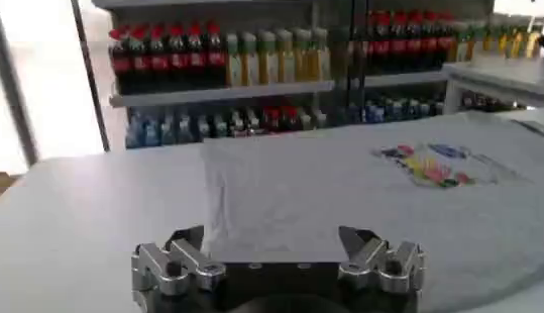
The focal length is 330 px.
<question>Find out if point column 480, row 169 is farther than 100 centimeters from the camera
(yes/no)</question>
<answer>No</answer>
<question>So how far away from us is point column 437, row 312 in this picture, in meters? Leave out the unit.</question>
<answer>0.257</answer>
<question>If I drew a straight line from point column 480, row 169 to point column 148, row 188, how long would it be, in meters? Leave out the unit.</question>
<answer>0.458</answer>
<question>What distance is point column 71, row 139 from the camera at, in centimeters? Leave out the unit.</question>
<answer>186.4</answer>
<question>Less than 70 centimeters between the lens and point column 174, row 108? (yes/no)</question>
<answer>No</answer>
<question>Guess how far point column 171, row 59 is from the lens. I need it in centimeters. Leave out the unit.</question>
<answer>123.6</answer>
